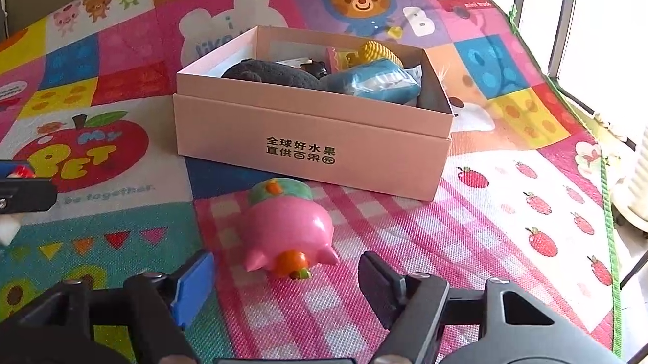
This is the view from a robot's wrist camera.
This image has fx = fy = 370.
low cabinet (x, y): not visible
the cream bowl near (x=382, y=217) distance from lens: not visible
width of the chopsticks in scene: no chopsticks in this image
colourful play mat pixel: (x=93, y=70)
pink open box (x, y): (x=313, y=134)
